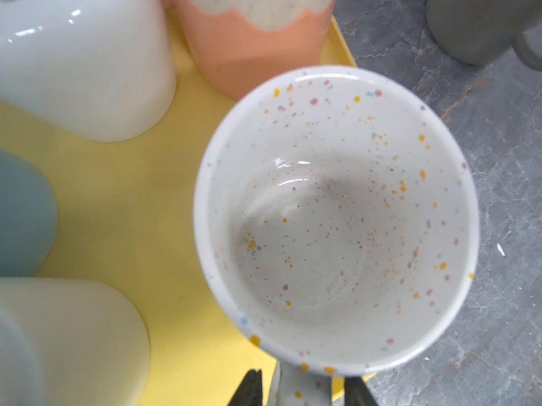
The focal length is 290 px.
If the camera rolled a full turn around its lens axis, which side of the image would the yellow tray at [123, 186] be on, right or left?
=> left
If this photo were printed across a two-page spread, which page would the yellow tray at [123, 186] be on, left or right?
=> left
